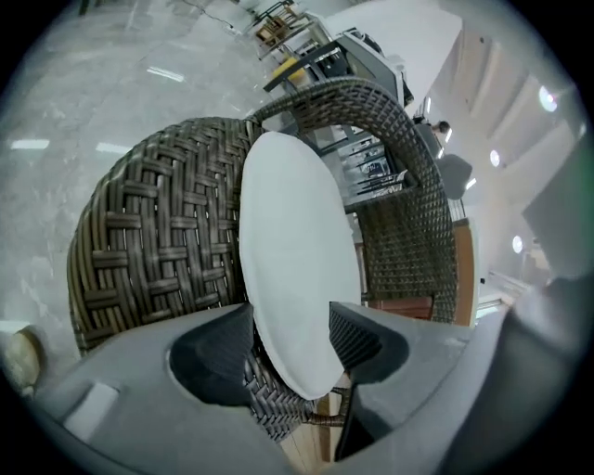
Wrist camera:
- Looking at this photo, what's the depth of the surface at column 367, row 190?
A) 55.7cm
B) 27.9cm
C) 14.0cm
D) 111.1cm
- D) 111.1cm
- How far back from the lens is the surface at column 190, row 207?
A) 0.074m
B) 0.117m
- A) 0.074m
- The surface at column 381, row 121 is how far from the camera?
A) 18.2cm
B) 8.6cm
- A) 18.2cm
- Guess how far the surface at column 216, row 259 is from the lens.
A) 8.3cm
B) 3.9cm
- A) 8.3cm
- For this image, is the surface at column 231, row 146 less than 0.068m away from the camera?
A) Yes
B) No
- B) No
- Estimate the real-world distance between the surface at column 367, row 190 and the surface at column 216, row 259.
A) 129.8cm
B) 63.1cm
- A) 129.8cm
